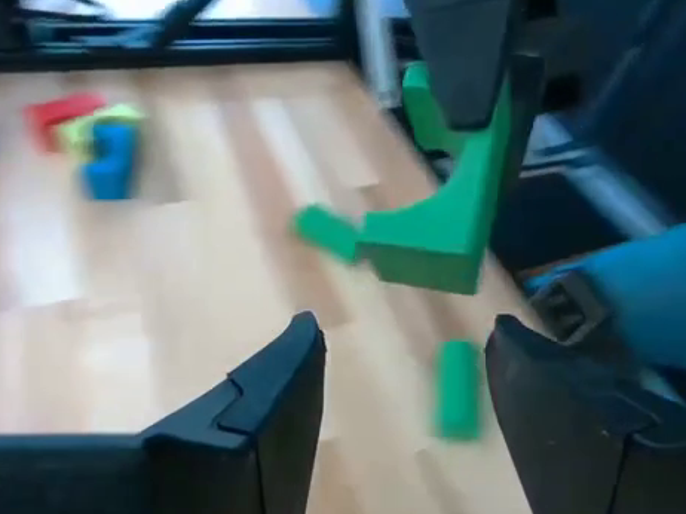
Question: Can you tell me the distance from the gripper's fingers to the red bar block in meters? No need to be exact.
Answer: 0.42

